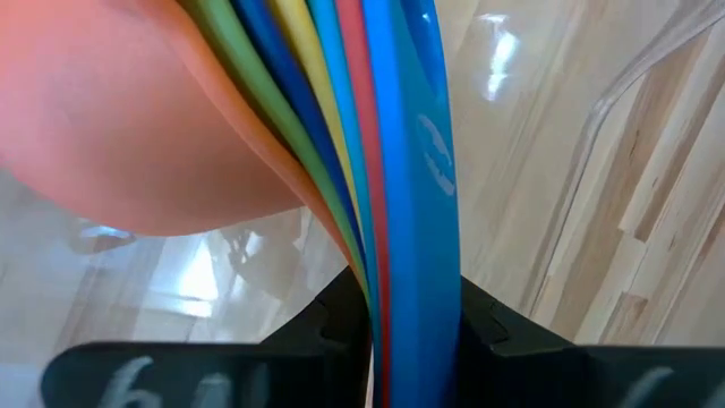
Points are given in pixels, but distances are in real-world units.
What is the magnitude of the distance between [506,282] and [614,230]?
9.9cm

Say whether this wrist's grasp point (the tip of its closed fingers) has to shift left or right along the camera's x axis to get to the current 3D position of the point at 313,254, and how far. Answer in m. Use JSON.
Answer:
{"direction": "left", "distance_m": 0.033}

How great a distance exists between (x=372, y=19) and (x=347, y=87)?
0.011 m

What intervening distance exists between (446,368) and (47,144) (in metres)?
0.134

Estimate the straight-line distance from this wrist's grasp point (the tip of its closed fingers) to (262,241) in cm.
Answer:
6.6

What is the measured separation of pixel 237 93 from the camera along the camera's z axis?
0.075 metres

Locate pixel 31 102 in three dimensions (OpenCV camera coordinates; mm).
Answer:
(-102, -32, 111)

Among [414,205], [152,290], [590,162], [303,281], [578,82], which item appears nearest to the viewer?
[414,205]

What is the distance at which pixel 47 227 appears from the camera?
118 millimetres

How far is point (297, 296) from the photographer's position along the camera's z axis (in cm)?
16.3

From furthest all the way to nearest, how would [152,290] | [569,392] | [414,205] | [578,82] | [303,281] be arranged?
[578,82] > [303,281] > [152,290] > [414,205] > [569,392]

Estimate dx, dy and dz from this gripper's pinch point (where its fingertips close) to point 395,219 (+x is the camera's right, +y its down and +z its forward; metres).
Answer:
(-0.005, -0.017, -0.048)

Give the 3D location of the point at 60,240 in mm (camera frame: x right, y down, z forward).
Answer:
(-101, 11, 121)

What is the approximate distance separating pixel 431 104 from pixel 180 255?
0.114m

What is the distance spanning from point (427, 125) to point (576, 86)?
18.0 centimetres

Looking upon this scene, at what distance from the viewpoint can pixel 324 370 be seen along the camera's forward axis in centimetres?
3.6

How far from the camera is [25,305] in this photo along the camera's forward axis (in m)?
0.121

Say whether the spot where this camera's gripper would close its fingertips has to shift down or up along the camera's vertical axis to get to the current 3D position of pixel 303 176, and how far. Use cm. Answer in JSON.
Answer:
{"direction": "up", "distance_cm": 2.5}

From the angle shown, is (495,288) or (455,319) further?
(495,288)

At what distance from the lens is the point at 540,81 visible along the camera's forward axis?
19.0 centimetres

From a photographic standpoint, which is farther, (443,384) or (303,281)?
(303,281)

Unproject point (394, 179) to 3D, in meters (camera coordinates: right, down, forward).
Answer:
(0.005, -0.005, 0.060)

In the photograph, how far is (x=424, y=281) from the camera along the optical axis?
0.062 meters

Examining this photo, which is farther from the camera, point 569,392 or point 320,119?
point 320,119

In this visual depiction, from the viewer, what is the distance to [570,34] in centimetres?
19.0

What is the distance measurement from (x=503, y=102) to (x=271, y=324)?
0.503 ft

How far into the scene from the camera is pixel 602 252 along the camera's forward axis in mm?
253
